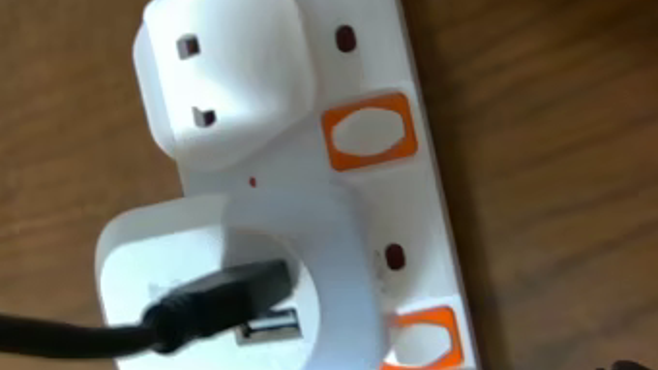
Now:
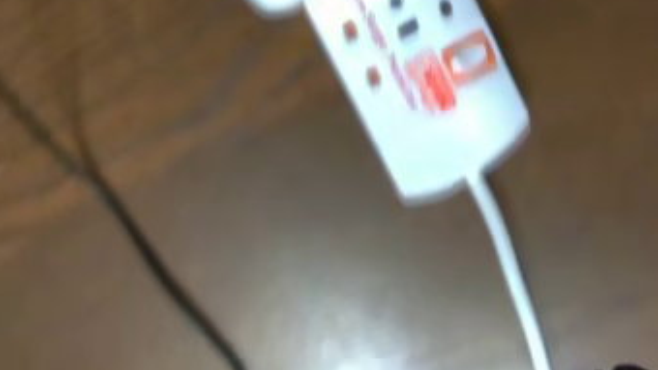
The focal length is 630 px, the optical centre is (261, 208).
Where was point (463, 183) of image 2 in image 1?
out of view
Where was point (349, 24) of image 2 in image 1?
out of view
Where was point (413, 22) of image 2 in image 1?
out of view
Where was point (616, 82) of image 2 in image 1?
out of view
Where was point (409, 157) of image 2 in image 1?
out of view
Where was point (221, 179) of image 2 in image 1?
out of view
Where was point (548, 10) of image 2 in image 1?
out of view
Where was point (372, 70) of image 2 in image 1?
out of view
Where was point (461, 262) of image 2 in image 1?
out of view
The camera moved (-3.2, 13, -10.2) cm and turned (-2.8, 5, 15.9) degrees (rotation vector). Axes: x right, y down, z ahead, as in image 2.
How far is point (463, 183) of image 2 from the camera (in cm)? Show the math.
Match in image 1: out of view, so can't triangulate
Estimated depth ≈ 30.5 cm
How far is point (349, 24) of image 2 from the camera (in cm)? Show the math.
Match in image 1: out of view, so can't triangulate
Estimated depth ≈ 27.7 cm
